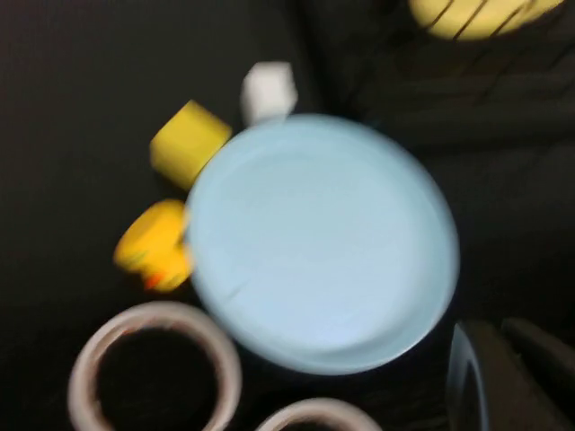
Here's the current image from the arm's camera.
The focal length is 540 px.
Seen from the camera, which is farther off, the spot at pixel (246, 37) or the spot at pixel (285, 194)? spot at pixel (246, 37)
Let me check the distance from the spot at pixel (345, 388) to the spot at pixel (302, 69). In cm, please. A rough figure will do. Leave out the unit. 28
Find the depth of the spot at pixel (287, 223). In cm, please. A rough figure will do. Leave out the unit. 42
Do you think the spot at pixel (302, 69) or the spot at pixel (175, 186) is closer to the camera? spot at pixel (175, 186)
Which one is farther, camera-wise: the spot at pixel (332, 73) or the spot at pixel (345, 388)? spot at pixel (332, 73)
